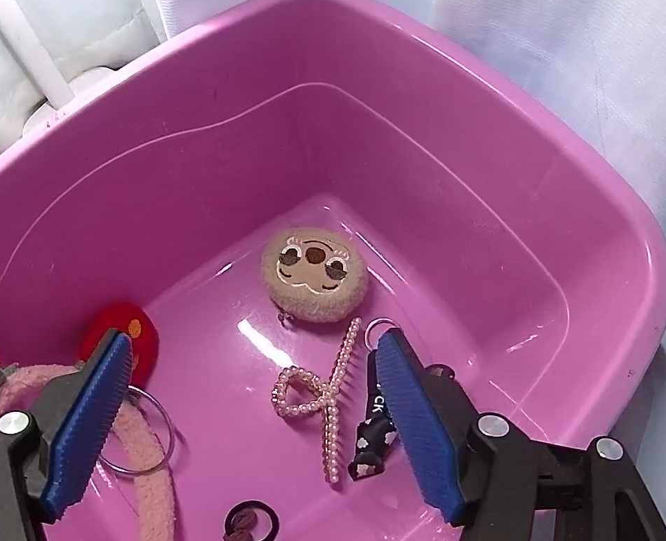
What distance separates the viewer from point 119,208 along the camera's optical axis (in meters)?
0.233

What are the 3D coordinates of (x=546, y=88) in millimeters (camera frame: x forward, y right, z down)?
(163, 98, -76)

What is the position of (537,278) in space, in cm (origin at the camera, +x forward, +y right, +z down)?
(21.1, 10.9, 0.6)

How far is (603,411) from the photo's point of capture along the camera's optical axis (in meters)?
0.116

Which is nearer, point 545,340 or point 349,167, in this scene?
point 545,340

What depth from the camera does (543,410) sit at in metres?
0.153

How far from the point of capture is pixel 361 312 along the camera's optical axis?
0.322m

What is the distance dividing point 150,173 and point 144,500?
22.3cm

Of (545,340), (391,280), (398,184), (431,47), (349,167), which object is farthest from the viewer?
(391,280)

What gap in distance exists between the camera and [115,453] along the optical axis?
10.84 inches

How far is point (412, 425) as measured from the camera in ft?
0.312

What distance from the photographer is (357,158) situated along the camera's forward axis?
289mm

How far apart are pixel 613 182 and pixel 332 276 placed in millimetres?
189

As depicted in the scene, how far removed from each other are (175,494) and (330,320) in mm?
170

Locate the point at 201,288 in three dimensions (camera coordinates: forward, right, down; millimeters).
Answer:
(328, -102, 14)

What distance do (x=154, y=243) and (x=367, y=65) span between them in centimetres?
18.0

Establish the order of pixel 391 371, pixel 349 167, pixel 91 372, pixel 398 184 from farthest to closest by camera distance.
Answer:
pixel 349 167 → pixel 398 184 → pixel 391 371 → pixel 91 372

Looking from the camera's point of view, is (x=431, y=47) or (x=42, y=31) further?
(x=42, y=31)

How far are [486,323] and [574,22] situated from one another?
198 millimetres

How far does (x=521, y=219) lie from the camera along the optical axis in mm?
201

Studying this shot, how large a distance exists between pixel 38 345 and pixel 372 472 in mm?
250

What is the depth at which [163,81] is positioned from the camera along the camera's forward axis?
0.192m

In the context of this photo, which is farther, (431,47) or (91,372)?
(431,47)
